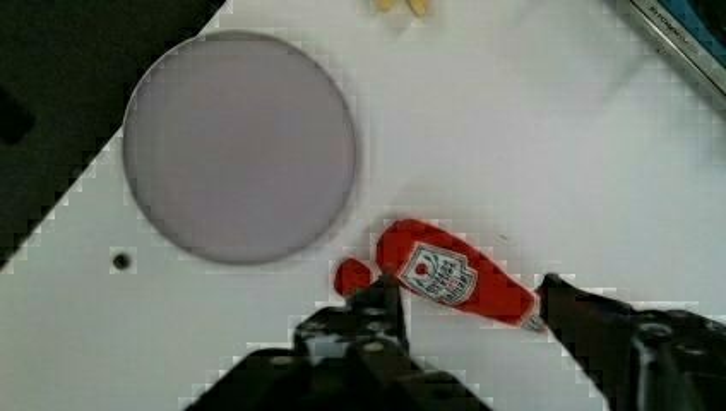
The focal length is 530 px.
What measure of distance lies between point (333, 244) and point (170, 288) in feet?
0.57

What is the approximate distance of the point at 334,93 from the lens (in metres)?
0.56

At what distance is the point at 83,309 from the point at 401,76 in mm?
411

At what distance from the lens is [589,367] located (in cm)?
15.3

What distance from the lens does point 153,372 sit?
55.4 centimetres

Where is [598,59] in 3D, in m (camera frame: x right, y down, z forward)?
(0.248, -0.154, 0.578)

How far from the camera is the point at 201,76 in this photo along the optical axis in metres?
0.53

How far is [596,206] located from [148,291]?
0.48 m

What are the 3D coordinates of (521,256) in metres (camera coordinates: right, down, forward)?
(0.160, 0.060, 0.561)

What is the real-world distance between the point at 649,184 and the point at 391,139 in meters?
0.29

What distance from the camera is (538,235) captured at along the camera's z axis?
0.56 meters

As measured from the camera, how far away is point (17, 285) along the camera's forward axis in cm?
54.6

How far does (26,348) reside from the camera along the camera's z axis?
0.55 meters

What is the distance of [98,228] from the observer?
1.783ft

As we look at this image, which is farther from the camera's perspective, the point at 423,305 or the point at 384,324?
the point at 423,305

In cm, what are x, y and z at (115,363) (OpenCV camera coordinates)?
(-26.6, 17.1, 55.2)

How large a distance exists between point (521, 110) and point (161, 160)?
1.246ft

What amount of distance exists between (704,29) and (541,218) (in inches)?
10.12

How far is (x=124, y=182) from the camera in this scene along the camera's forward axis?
1.811 ft

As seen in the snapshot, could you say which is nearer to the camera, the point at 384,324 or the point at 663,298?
the point at 384,324
